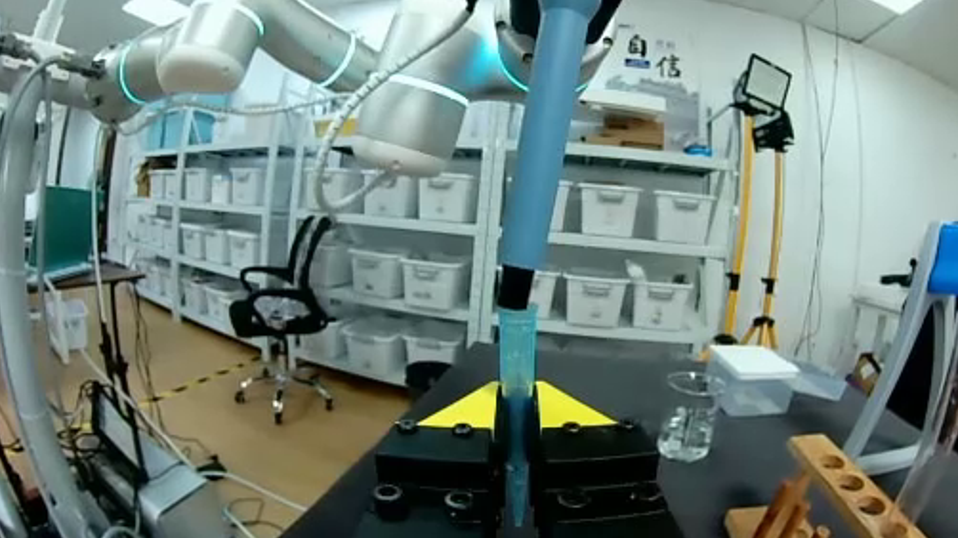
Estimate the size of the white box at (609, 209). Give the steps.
Actual size ≈ 23.9 cm
Opposite edges: (583, 209), (634, 209)
Apparent size = 634 − 583 = 51 px
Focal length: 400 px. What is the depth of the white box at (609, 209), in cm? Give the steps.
Depth = focal length × actual size ÷ apparent size = 400 × 23.9 ÷ 51 = 187.5 cm
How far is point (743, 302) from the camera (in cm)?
213.5
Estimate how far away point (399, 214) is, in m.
1.98
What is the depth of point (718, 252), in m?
1.73
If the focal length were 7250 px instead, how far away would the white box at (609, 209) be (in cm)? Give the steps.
Depth = focal length × actual size ÷ apparent size = 7250 × 23.9 ÷ 51 = 3397.5 cm
